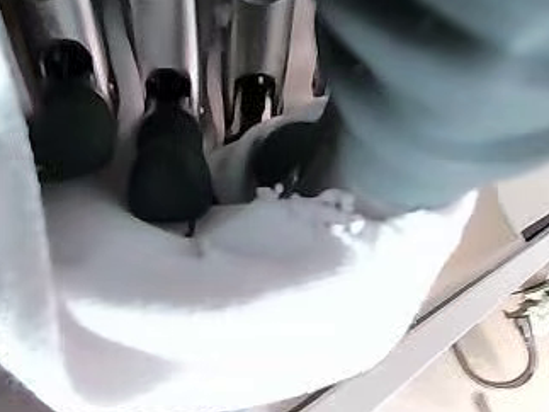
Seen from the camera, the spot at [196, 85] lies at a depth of 0.106 m.
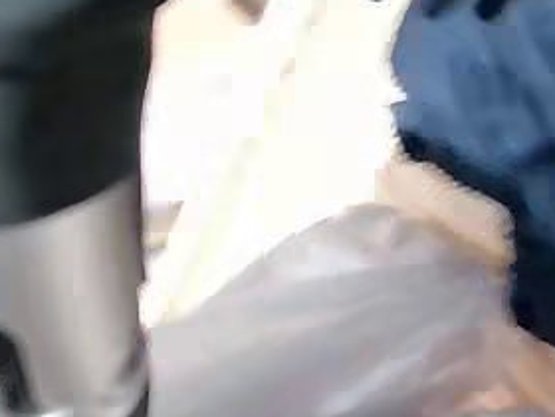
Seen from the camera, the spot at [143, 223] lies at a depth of 0.087 m.
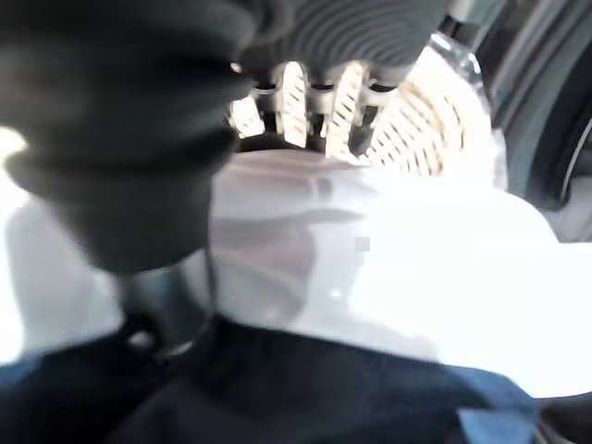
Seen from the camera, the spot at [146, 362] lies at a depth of 0.096 m.
